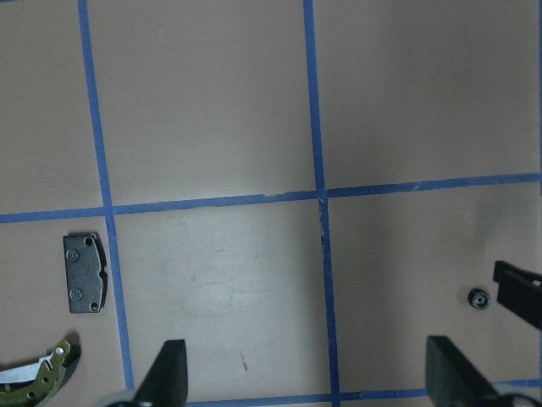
Now find how far point (319, 33) is from point (483, 135). Answer in cm. A rough figure will do. Just the number. 21
what depth is point (318, 367) at
Answer in cm. A rough figure will do. Just the number. 46
Depth to point (193, 292), please. Answer in cm. A rough figure will do. Just the number. 45
Quick one: depth of point (319, 33)? Answer in cm. A rough figure will do. Just the number. 42
How far away from the viewer does point (89, 219) sit? Answer in cm. A rough figure will do. Just the number. 45
What is the distance between the camera and point (334, 25)? Answer in cm. A rough figure will do. Just the number. 42
How far off is point (231, 275) from whoever took this picture? Answer in cm. A rough figure will do. Just the number. 45
